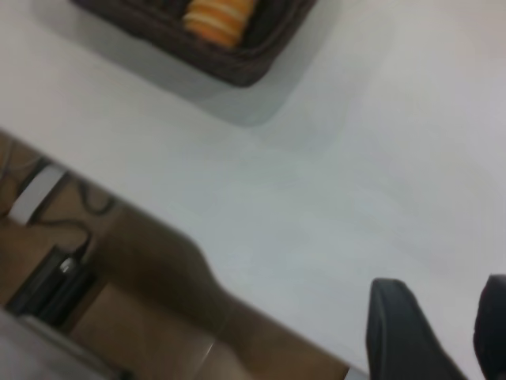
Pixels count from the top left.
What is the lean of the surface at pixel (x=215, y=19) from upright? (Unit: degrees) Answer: 66°
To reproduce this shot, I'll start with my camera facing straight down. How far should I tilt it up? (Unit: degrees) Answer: 21°
